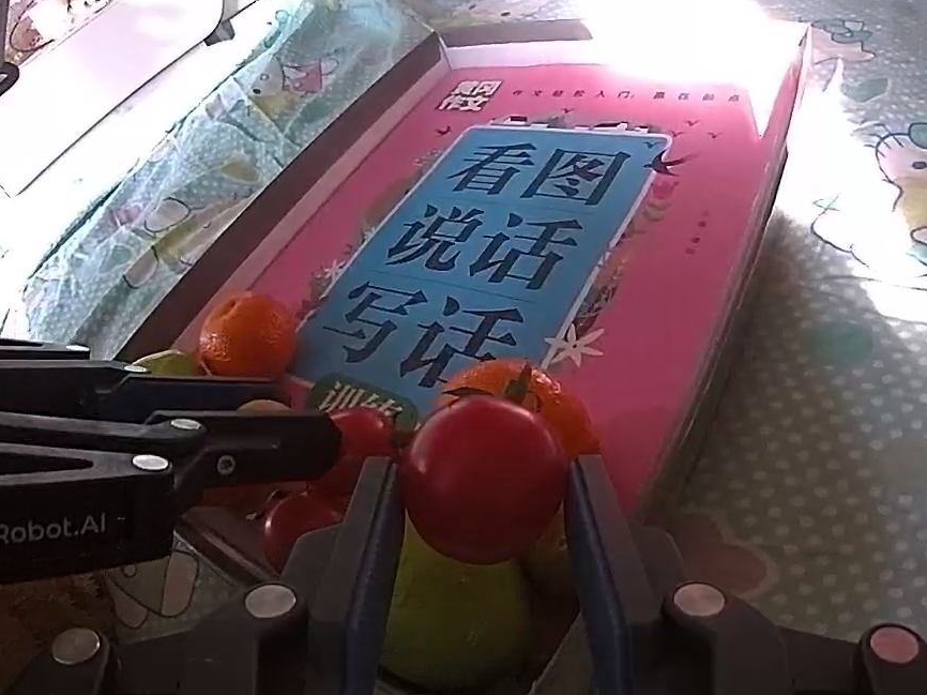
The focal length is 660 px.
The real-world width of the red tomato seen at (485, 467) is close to 3 cm.
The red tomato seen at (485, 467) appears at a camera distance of 11 cm.
